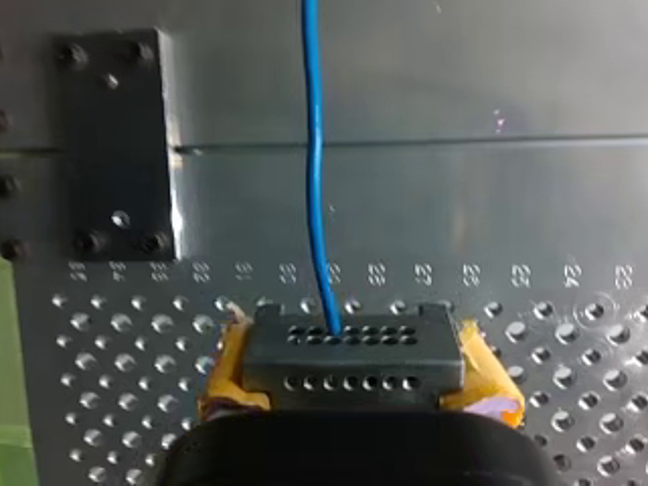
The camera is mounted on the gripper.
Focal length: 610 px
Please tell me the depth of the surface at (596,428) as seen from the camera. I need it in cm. Around 25.8cm
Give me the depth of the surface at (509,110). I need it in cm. Around 24.2cm
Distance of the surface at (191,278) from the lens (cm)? Around 27.9cm
